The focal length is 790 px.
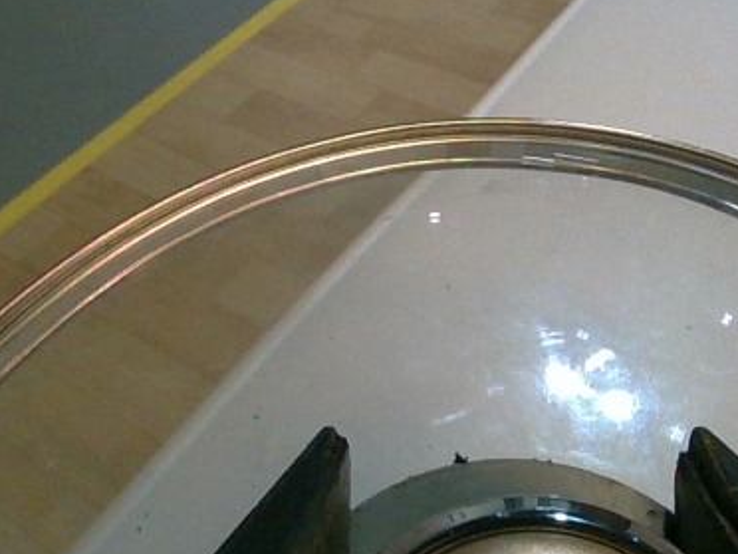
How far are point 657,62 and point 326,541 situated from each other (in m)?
0.47

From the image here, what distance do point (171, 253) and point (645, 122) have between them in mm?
351

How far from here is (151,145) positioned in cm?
168.5

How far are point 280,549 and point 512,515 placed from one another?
23 millimetres

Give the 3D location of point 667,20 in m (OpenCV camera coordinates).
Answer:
(0.195, -0.168, 0.504)

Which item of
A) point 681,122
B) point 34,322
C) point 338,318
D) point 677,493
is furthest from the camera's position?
point 681,122

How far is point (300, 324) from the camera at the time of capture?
0.38 meters

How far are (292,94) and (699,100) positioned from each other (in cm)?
138.7

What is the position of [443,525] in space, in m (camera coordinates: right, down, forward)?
(0.007, 0.025, 0.078)

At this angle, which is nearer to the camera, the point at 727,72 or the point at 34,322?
the point at 34,322

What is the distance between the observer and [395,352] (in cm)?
35.9

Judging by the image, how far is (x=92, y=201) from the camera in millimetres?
1585

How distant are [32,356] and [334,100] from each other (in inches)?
63.80

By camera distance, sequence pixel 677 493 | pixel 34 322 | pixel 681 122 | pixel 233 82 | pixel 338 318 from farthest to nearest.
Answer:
1. pixel 233 82
2. pixel 681 122
3. pixel 338 318
4. pixel 34 322
5. pixel 677 493

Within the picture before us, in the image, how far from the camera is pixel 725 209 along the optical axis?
0.538 feet

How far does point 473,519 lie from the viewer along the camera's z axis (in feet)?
0.26

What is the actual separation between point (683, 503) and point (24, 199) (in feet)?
5.45

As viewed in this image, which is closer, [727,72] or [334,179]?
[334,179]

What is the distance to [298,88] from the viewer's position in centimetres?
177.5

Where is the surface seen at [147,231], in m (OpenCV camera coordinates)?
(-0.045, -0.009, 0.169)

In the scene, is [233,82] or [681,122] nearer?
[681,122]

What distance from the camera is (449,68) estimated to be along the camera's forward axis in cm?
177.8

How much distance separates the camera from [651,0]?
519 millimetres
